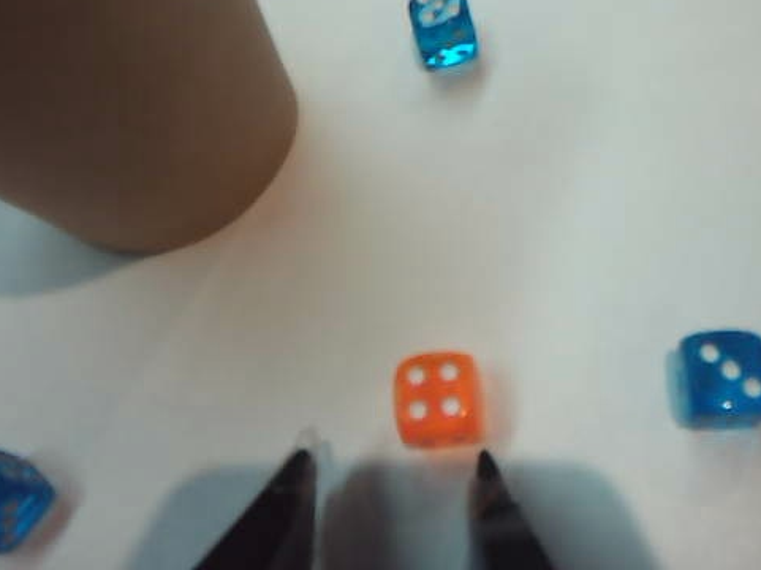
Which side is the paper cup on compared to the orange die in the image, right or left?
Answer:
Left.
Which way in the image, up or down, should the robot move the orange die to put it at the paper cup?
Answer:
Up.
